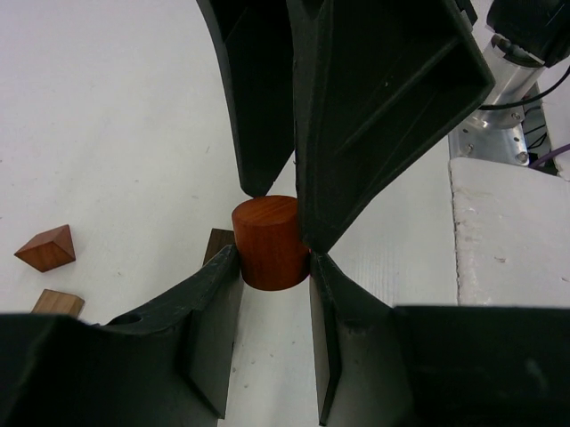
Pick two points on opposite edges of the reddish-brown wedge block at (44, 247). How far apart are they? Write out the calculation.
Physical span ≈ 3.6 cm
Edges: (39, 233), (52, 269)
Span in pixels = √((52 − 39)² + (269 − 233)²) = 38 px
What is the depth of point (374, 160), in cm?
13.2
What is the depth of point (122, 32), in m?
0.521
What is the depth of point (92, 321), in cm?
29.3
